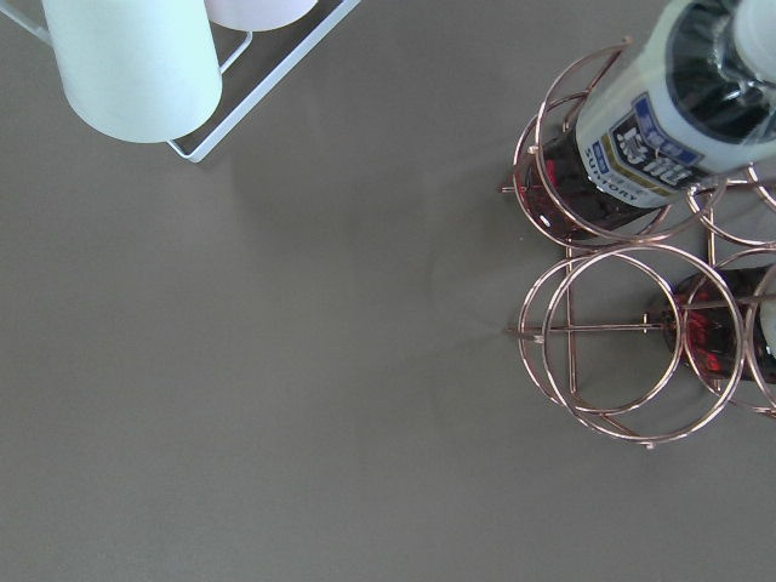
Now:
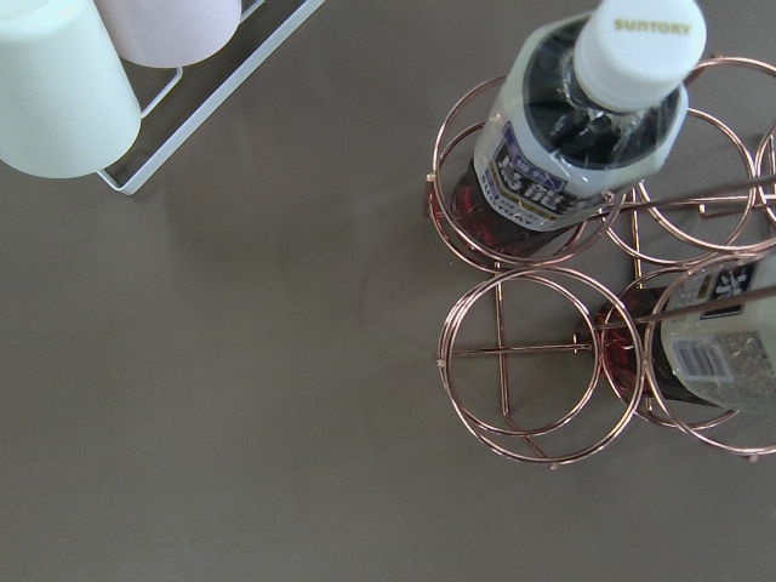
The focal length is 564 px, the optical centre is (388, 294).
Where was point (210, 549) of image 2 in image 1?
[274, 520]
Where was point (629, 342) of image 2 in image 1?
[713, 322]
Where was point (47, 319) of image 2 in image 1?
[111, 288]
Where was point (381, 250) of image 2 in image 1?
[450, 225]
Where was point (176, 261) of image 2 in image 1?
[242, 232]
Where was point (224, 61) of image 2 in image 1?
[292, 31]
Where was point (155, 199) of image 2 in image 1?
[221, 169]
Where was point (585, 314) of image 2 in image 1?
[668, 294]
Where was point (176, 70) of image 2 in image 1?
[245, 36]
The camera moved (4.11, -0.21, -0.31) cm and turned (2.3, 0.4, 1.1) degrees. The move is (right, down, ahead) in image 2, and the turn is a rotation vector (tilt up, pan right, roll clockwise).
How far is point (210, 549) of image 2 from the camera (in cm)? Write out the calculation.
Match in image 1: (274, 520)
Lens distortion: small
With the camera's turn undone = (274, 520) rotated by (-2.3, -0.4, -1.1) degrees = (273, 549)
Shift in x = 273 - 210 = 63 px
Pixels from centre = 273 - 388 = -115 px
Depth = (focal length × move right - pixels from centre × move ahead) / shift = (564 × 4.11 - (-115) × (-0.31)) / 63 = (2318.04 - 35.65) / 63 = 2282.39 / 63 = 36.2 cm
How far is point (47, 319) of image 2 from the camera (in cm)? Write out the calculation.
Match in image 1: (111, 288)
Lens distortion: small
With the camera's turn undone = (111, 288) rotated by (-2.3, -0.4, -1.1) degrees = (106, 316)
Shift in x = 106 - 47 = 59 px
Pixels from centre = 106 - 388 = -282 px
Depth = (focal length × move right - pixels from centre × move ahead) / shift = (564 × 4.11 - (-282) × (-0.31)) / 59 = (2318.04 - 87.42) / 59 = 2230.62 / 59 = 37.8 cm
